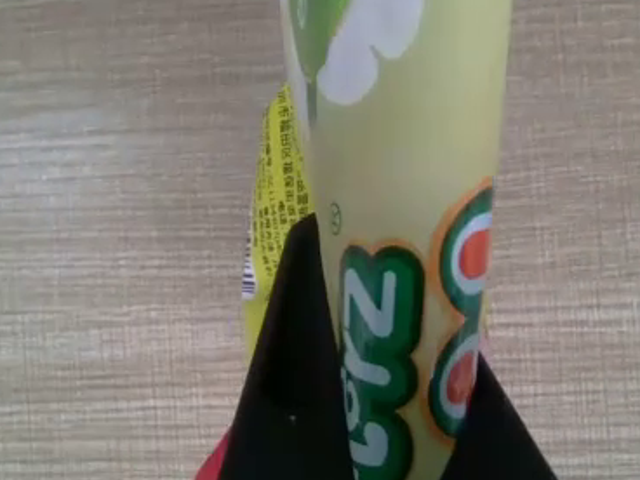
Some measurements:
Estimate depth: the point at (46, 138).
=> Approx. 8.6 inches.
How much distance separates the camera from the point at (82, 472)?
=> Approx. 8.4 inches.
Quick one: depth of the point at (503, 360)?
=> Approx. 8.0 inches.
